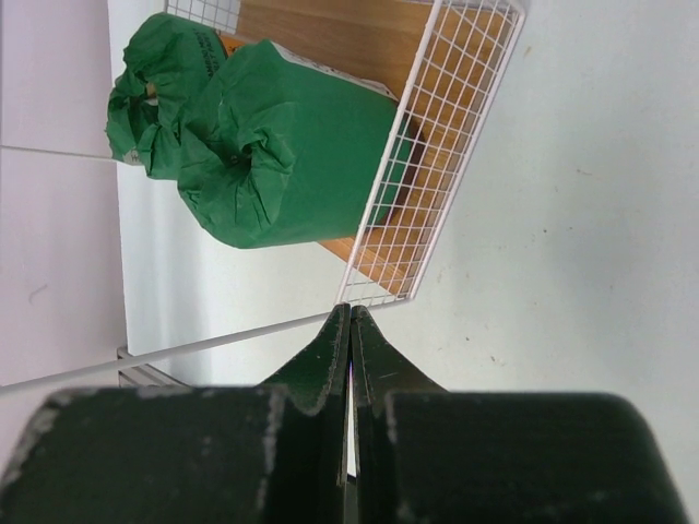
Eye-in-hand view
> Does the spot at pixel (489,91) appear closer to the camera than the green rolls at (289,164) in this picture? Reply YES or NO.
NO
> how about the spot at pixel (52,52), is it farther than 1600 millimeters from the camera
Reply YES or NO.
NO
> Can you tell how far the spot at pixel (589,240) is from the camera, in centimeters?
23.1
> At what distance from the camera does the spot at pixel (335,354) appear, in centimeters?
9.8
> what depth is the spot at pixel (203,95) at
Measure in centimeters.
25.3
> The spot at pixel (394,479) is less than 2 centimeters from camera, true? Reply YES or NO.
NO
